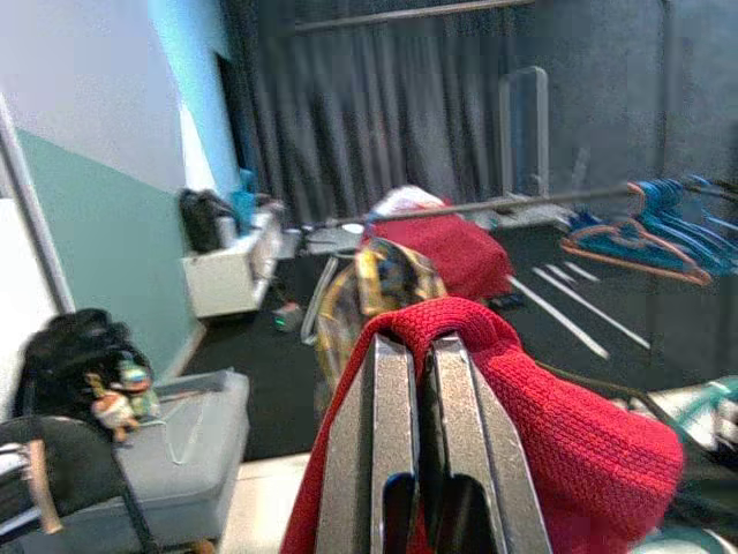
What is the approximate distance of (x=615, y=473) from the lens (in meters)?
0.088

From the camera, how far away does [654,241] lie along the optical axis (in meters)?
1.039

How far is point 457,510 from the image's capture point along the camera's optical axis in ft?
0.230

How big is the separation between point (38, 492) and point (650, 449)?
890mm

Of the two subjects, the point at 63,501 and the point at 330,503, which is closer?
the point at 330,503

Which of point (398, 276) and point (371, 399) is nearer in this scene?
point (371, 399)

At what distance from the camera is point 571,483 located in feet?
0.297

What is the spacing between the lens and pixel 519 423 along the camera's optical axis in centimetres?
9.7

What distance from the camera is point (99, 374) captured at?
1.186 meters

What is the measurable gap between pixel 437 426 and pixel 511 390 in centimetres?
3.4

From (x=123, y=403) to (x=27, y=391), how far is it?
0.701ft

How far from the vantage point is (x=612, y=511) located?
0.089m

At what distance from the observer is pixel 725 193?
3.274 feet

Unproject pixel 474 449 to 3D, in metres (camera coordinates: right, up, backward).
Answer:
(0.016, -0.027, -0.070)

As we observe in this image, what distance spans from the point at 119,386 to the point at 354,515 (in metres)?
1.368

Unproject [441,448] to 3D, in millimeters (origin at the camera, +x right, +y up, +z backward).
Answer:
(11, -27, -72)

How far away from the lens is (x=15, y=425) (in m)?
0.770

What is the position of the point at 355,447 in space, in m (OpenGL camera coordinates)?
(-0.002, -0.026, -0.071)

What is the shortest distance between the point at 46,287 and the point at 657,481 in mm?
1661

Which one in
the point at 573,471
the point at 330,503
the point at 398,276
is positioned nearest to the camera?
the point at 330,503

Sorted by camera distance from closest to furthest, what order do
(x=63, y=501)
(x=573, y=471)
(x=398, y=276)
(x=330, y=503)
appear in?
(x=330, y=503)
(x=573, y=471)
(x=63, y=501)
(x=398, y=276)

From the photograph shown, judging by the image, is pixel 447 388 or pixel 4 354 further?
pixel 4 354

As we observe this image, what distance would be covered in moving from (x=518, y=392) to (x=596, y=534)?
0.102 feet
